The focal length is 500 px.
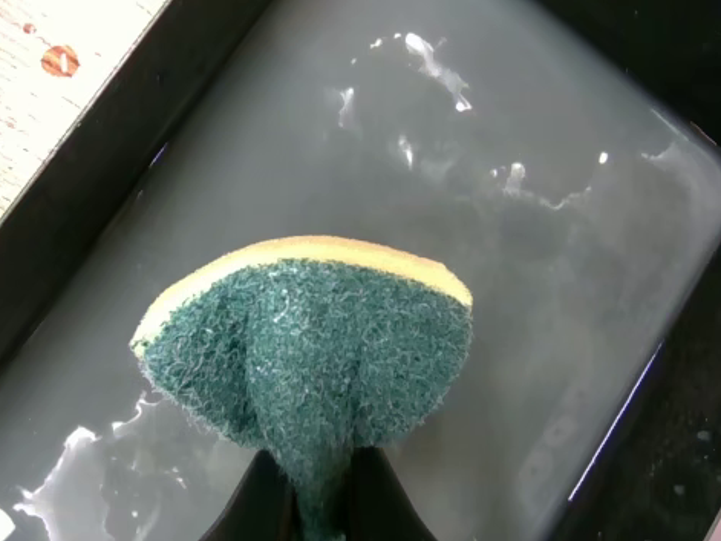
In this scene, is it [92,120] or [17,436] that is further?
[17,436]

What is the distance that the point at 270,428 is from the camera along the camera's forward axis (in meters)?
0.082

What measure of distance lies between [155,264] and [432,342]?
0.092 meters

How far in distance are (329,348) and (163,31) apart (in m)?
0.083

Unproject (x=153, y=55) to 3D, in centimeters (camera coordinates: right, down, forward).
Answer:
(-4.8, -5.0, 11.2)

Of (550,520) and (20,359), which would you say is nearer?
(20,359)

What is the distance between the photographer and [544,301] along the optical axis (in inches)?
6.68

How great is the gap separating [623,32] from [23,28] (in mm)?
186

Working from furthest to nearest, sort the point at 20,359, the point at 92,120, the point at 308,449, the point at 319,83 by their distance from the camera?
1. the point at 319,83
2. the point at 20,359
3. the point at 92,120
4. the point at 308,449

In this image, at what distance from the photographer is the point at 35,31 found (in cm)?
14.0

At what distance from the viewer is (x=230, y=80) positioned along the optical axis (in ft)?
0.488

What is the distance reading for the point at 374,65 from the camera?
6.27 inches

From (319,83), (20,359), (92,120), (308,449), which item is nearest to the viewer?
(308,449)

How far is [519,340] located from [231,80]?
0.123 metres

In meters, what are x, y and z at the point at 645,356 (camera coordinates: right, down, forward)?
(0.097, 0.029, 0.177)

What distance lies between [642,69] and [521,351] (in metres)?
0.103

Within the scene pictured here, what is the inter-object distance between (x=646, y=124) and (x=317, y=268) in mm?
154

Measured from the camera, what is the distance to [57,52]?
14.1 centimetres

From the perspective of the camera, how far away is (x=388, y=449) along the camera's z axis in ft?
0.514

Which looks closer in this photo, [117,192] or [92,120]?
[92,120]

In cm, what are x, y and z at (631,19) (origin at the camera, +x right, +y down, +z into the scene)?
(8.4, -7.8, 16.0)

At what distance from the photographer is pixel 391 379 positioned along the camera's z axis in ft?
0.287

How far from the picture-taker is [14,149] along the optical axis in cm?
13.7
